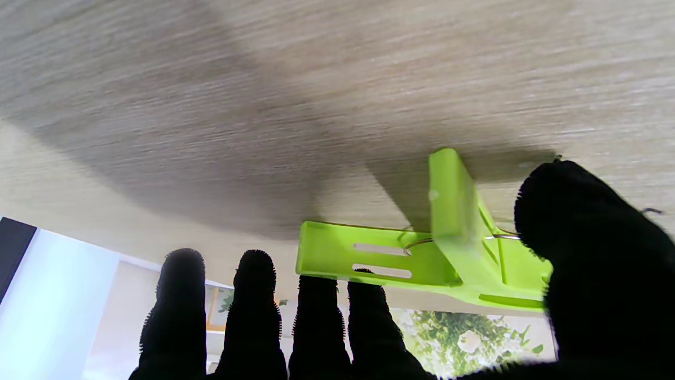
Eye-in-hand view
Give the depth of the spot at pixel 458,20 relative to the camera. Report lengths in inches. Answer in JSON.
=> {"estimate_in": 2.2}
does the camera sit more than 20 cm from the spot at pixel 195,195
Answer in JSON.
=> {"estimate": false}
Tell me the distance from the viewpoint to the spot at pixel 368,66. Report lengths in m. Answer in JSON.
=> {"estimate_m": 0.068}
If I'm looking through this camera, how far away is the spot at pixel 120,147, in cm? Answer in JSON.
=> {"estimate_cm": 10.9}
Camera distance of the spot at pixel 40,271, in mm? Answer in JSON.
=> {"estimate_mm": 419}
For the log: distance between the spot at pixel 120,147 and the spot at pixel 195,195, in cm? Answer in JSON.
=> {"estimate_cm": 4.1}
